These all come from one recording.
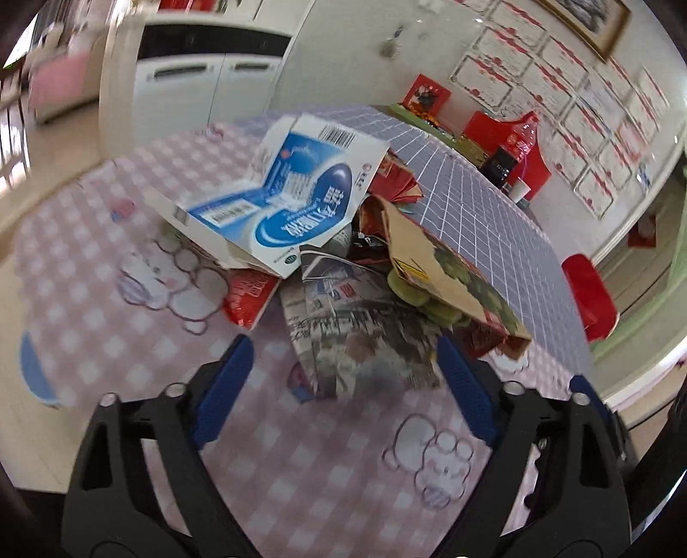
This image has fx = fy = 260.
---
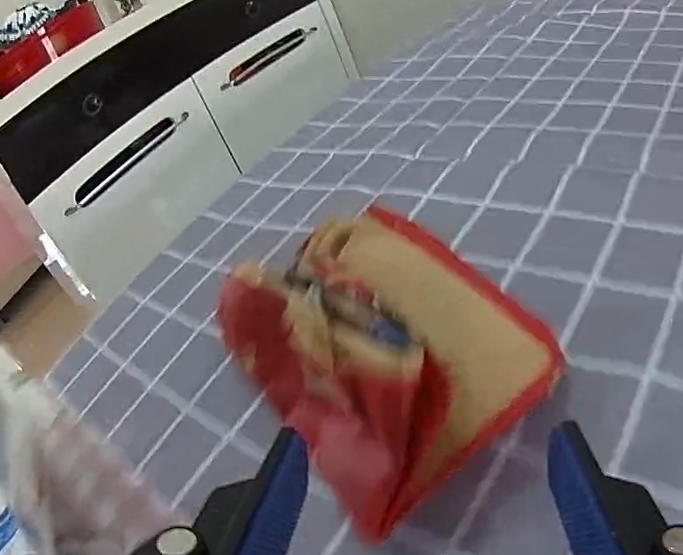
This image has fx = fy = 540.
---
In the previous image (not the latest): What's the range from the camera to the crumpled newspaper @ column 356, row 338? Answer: 123 millimetres
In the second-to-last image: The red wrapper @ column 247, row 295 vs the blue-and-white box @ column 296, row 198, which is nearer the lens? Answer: the red wrapper
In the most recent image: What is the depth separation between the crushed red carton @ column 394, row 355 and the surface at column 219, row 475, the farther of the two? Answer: 53 millimetres
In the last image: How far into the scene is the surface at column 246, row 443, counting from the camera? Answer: 199 millimetres
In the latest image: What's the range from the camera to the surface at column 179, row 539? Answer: 78 millimetres
